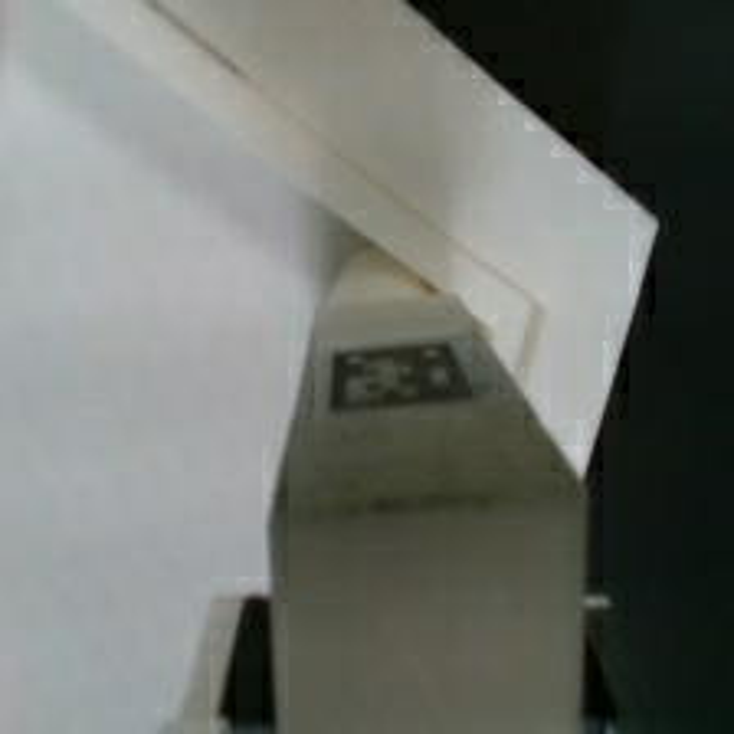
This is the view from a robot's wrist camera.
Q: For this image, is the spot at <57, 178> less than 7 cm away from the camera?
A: nope
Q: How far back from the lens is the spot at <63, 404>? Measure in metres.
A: approx. 0.135 m
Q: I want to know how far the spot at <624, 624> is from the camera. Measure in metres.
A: approx. 0.168 m
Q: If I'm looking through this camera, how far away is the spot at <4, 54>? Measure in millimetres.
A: approx. 120 mm
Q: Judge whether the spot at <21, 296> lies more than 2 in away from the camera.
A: yep
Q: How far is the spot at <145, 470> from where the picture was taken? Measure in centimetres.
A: approx. 14.1 cm
